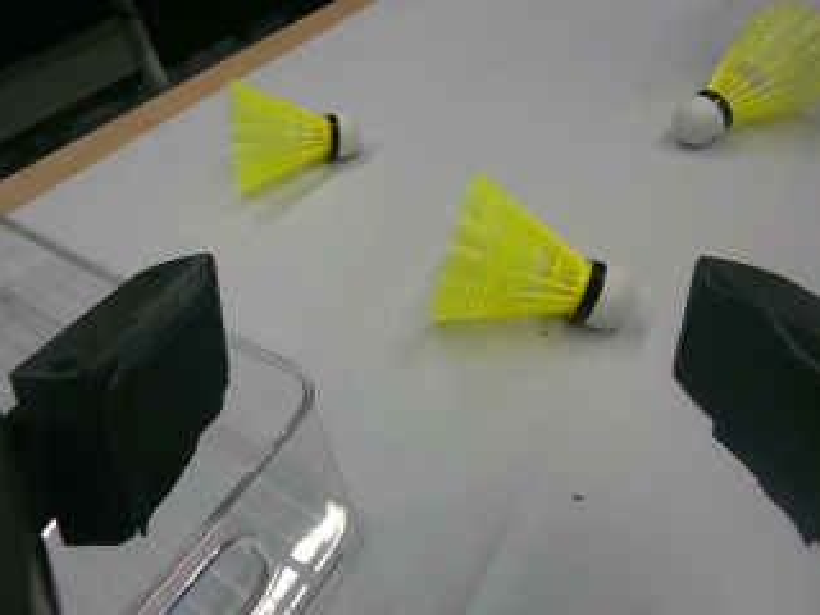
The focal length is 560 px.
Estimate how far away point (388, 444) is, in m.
0.204
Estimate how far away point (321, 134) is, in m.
0.334
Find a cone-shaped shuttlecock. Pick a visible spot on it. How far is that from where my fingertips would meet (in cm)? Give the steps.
Where the fingertips would meet: pixel (464, 317), depth ~ 11.2 cm
Cone-shaped shuttlecock: pixel (288, 137), depth ~ 31.9 cm
Ahead = object depth - fingertip depth = 31.9 - 11.2 = 20.7 cm
Right of the fingertips ~ -8.3 cm
Down from the fingertips ~ -10.0 cm
Straight-line distance = sqrt(ahead**2 + right**2 + down**2) = sqrt(20.7**2 + (-8.3)**2 + (-10.0)**2) = 24.4 cm
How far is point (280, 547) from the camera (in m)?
0.139
